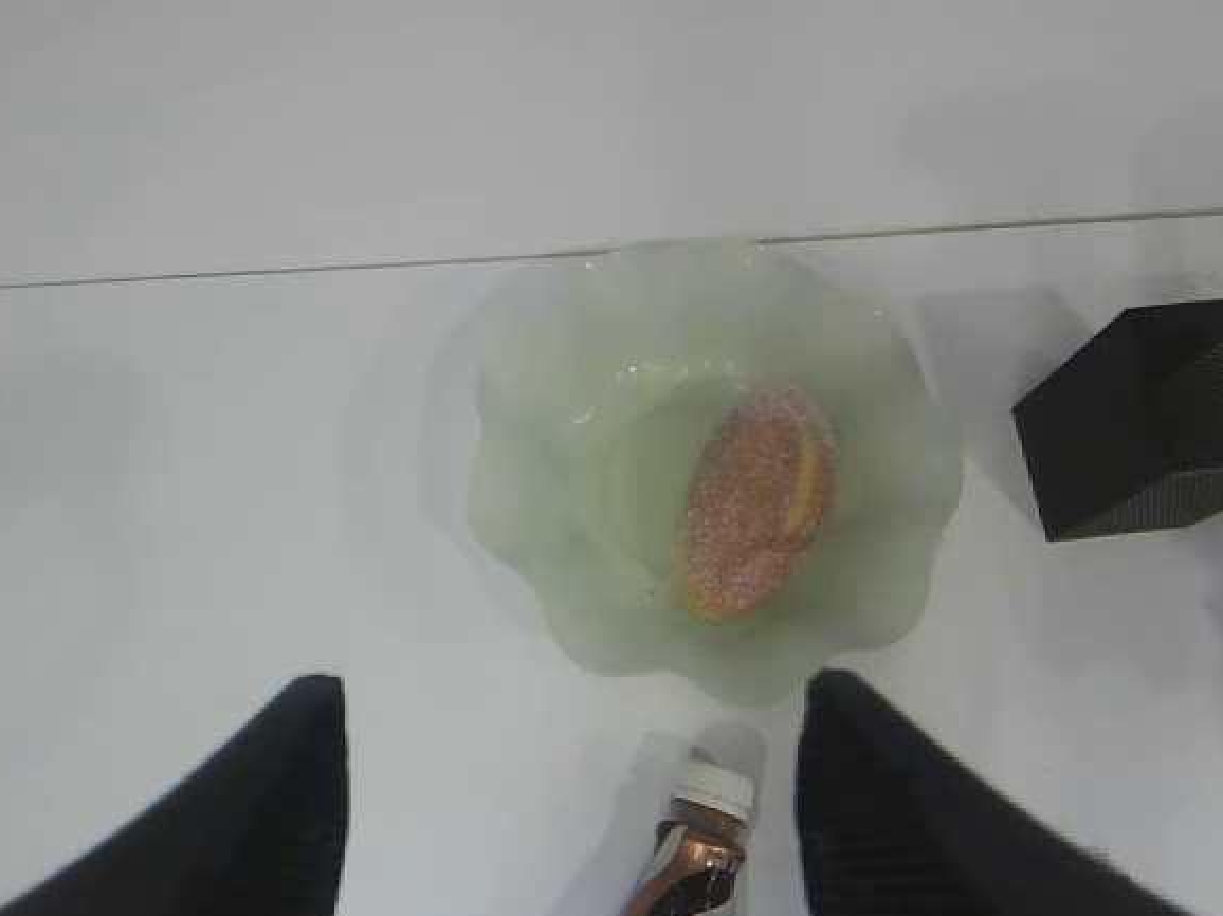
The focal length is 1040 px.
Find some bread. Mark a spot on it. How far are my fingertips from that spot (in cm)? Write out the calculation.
Where the fingertips would meet: pixel (574, 746), depth ~ 12.0 cm
Bread: pixel (760, 496), depth ~ 44.8 cm
Ahead = object depth - fingertip depth = 44.8 - 12.0 = 32.8 cm
Right of the fingertips ~ 8.6 cm
Down from the fingertips ~ -2.1 cm
Distance = sqrt(ahead**2 + right**2 + down**2) = sqrt(32.8**2 + 8.6**2 + (-2.1)**2) = 34.0 cm
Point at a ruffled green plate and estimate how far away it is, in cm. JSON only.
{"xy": [621, 354], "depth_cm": 51.6}
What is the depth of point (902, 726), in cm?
10.4
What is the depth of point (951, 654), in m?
0.492
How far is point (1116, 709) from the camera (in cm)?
48.5
